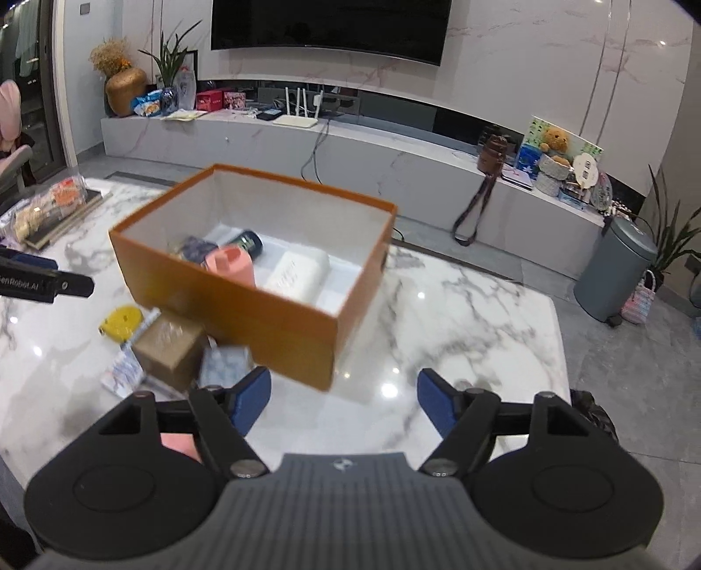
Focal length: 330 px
Give me the range from the camera to pixel <183, 509>.
Answer: Around 4.1 centimeters.
Pixel <258, 290> is how far from the camera?
Answer: Around 25.8 centimeters.
What depth does the camera see pixel <399, 23> at?
Answer: Around 97.2 centimeters.
quick q: pixel <360, 384> under 20 centimeters from the cam?
Answer: Nope.
I need to know which is nearer the camera, pixel <556, 529> or pixel <437, 167>.
Answer: Pixel <556, 529>.
What depth does the camera see pixel <499, 101> at?
Answer: Around 113.4 centimeters.
